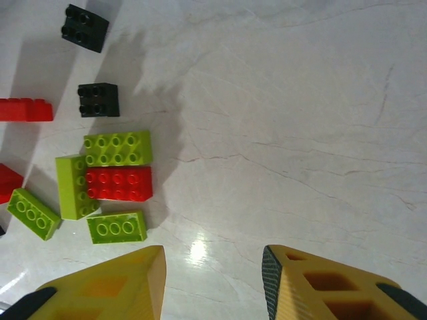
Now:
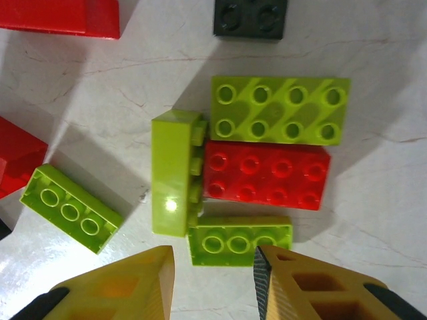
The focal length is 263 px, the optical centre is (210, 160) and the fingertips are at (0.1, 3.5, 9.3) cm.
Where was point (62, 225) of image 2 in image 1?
[27, 223]
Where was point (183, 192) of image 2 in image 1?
[72, 195]
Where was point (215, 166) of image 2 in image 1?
[88, 180]
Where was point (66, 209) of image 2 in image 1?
[29, 213]
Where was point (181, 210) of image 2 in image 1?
[73, 205]
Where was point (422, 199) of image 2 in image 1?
[210, 194]
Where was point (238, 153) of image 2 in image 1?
[98, 172]
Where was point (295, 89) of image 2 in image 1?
[114, 138]
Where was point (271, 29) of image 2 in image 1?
[100, 113]
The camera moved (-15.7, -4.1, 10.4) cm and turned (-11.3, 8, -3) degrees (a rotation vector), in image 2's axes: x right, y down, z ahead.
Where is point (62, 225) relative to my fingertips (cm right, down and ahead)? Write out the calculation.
Match in image 1: (27, 223)
Lens distortion: small
With the camera's turn undone = (27, 223) rotated by (11.3, -8, 3) degrees = (-30, 163)
Shift in x = -30 - 62 = -92 px
Pixels from centre = -30 - 210 = -240 px
Depth = (focal length * move right - pixels from centre * move ahead) / shift = (263 * (-15.7) - (-240) * 10.4) / (-92) = (-4129.1 - (-2496)) / (-92) = -1633.1 / (-92) = 17.8 cm
Right of the camera = (x - centre x) * depth / focal length = (62 - 210) * 17.8 / 263 = -10.0 cm
Down from the camera = (y - centre y) * depth / focal length = (225 - 160) * 17.8 / 263 = 4.4 cm
Offset = (right, down, depth) - fingertips = (-10.0, 4.4, 17.8) - (0.1, 3.5, 9.3) = (-10.1, 0.9, 8.5) cm
Between the fingers? no
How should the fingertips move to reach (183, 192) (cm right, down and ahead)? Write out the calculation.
Match in image 1: (72, 195)
Lens distortion: small
With the camera's turn undone = (72, 195) rotated by (11.3, -8, 3) degrees = (21, 135)
Shift in x = 21 - 183 = -162 px
Pixels from centre = 21 - 210 = -189 px
Depth = (focal length * move right - pixels from centre * move ahead) / shift = (263 * (-15.7) - (-189) * 10.4) / (-162) = (-4129.1 - (-1965.6)) / (-162) = -2163.5 / (-162) = 13.4 cm
Right of the camera = (x - centre x) * depth / focal length = (183 - 210) * 13.4 / 263 = -1.4 cm
Down from the camera = (y - centre y) * depth / focal length = (192 - 160) * 13.4 / 263 = 1.6 cm
Offset = (right, down, depth) - fingertips = (-1.4, 1.6, 13.4) - (0.1, 3.5, 9.3) = (-1.5, -1.9, 4.1) cm
Between the fingers? no
